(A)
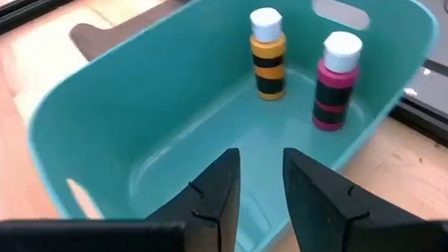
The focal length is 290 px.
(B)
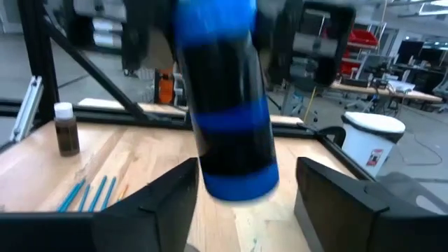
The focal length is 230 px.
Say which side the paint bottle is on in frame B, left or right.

left

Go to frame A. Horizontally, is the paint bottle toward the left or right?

right

